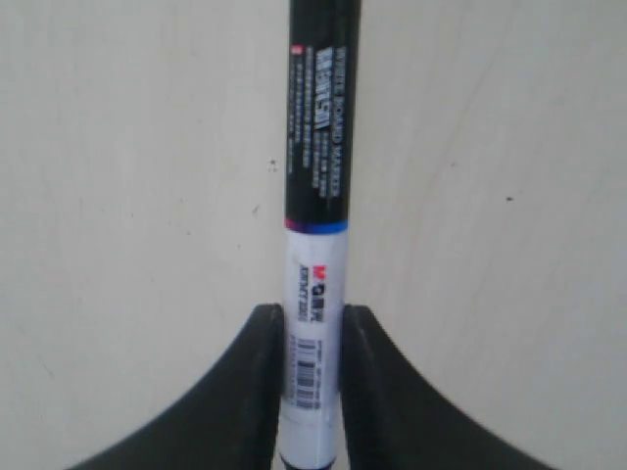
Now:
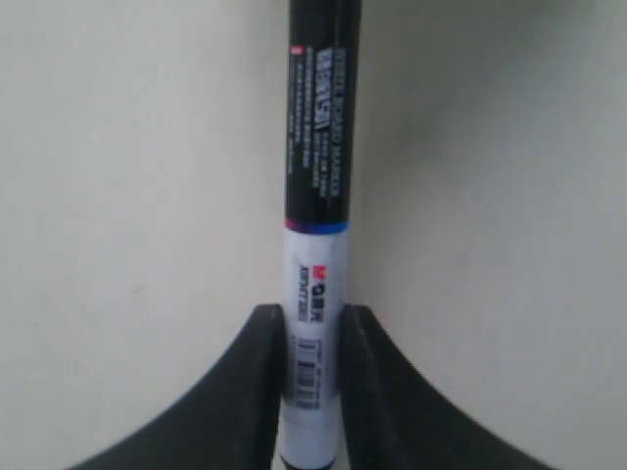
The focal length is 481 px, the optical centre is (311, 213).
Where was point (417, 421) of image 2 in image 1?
on the gripper
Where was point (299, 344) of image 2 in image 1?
moved
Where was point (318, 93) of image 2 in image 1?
moved
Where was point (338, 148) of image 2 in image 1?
moved
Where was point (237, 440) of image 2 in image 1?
on the gripper
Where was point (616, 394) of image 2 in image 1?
out of view
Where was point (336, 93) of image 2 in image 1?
moved
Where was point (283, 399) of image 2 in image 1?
moved
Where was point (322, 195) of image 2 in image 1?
moved
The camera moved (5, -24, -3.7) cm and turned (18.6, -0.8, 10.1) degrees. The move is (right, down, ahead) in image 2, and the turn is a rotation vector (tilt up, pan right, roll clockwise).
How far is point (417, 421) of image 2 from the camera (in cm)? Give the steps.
Same point in image 1: it moves with the camera, so can't triangulate
Estimated depth ~ 7.1 cm
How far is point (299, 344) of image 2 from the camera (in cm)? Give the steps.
Same point in image 1: it moved, so can't triangulate
Estimated depth ~ 10.8 cm
